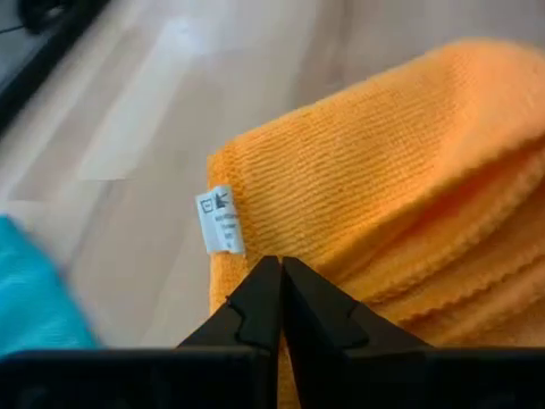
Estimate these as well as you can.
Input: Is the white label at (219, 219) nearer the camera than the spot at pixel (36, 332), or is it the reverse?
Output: I'd say the white label at (219, 219).
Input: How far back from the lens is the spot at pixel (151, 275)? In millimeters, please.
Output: Looks like 146 mm.
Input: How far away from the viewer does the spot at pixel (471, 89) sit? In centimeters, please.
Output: The camera is 11.2 cm from the spot at pixel (471, 89).
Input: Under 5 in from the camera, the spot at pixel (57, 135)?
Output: No
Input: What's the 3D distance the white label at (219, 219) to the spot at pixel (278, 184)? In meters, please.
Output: Around 0.021 m.
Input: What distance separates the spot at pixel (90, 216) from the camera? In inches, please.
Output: Estimated at 7.0 in.
